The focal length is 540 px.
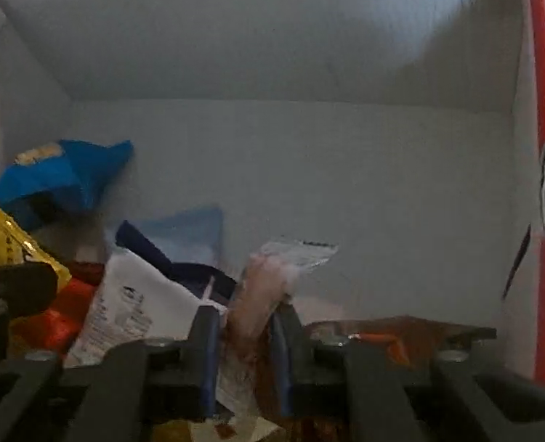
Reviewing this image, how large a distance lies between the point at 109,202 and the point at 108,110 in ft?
0.222

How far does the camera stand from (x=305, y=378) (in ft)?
0.311

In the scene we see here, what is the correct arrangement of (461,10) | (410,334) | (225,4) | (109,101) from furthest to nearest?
(109,101)
(225,4)
(461,10)
(410,334)

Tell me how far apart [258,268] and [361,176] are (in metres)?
0.129

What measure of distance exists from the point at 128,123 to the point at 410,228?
6.99 inches

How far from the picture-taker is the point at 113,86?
31.1 centimetres

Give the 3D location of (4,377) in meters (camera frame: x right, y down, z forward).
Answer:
(-0.043, 0.026, 0.078)

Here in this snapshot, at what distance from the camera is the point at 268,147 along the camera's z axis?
28.2 cm

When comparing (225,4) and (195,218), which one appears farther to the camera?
(195,218)

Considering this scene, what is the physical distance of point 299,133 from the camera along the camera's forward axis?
0.920ft

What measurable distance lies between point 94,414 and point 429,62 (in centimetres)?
22.0

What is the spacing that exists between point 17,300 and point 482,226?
0.193 meters

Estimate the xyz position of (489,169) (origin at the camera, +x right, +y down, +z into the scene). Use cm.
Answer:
(10.4, -2.4, 24.5)

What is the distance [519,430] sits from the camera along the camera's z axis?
0.064 meters

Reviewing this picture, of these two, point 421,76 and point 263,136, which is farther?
point 263,136

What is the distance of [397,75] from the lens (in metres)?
0.252

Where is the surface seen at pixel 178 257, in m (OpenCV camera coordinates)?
(-0.046, 0.018, 0.263)

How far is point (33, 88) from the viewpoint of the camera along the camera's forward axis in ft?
0.979

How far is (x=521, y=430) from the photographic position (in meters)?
0.064

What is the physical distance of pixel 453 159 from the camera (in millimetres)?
252

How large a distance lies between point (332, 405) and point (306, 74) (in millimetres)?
205

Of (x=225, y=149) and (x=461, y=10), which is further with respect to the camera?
(x=225, y=149)

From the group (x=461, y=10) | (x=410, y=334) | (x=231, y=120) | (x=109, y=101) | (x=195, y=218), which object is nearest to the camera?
(x=410, y=334)
